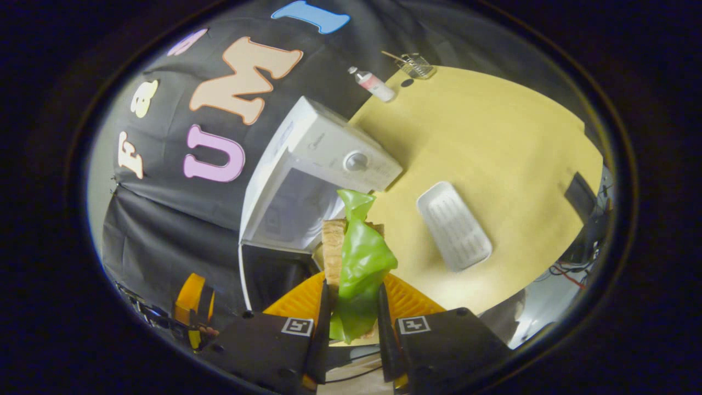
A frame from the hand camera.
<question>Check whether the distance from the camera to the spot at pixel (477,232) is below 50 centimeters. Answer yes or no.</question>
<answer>Yes.</answer>
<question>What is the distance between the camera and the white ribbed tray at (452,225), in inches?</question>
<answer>~10.8 inches.</answer>
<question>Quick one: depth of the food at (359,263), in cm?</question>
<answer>~9.9 centimeters.</answer>
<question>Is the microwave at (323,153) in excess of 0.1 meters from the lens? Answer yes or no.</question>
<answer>Yes.</answer>
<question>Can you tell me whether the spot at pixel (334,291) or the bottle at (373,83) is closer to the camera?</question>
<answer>The spot at pixel (334,291).</answer>
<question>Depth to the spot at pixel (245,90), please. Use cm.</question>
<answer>~38.5 centimeters.</answer>
